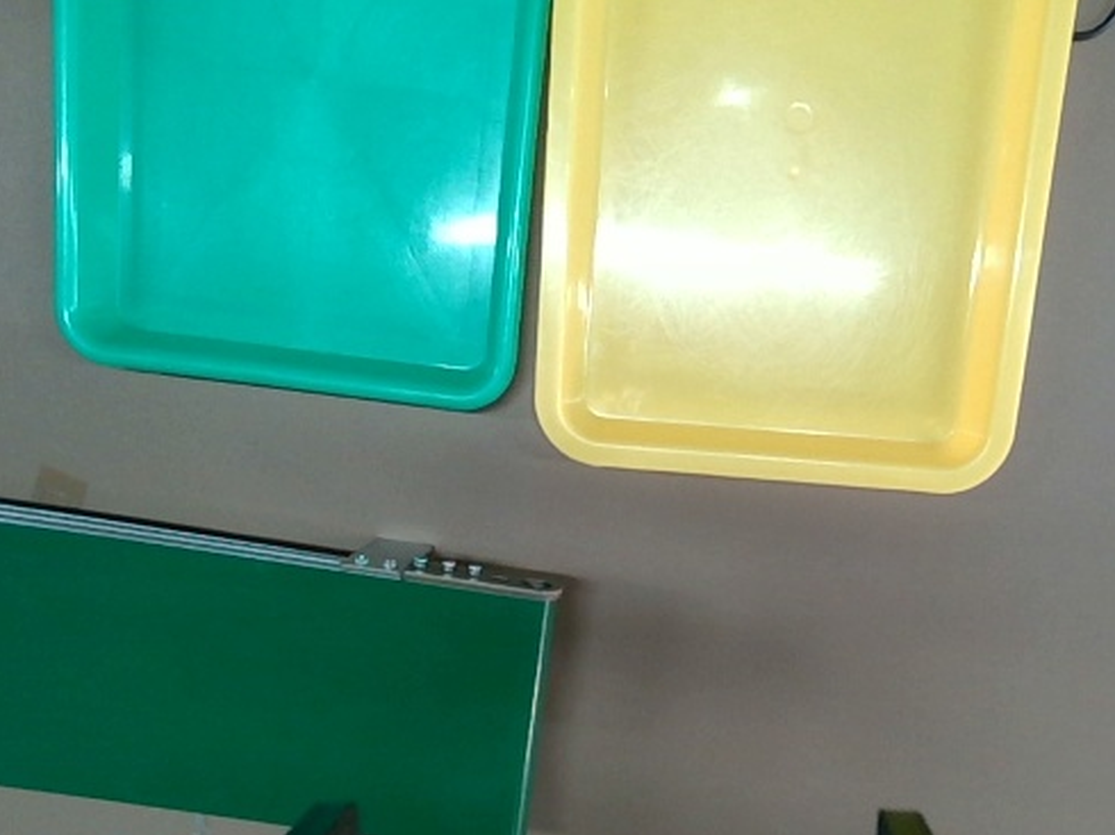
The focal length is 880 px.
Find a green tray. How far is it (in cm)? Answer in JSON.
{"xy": [296, 142], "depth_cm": 48.2}
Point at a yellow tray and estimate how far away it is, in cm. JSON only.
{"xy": [802, 149], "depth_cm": 48.2}
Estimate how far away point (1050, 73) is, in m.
0.449
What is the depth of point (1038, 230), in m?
0.465
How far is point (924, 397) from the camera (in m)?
0.508
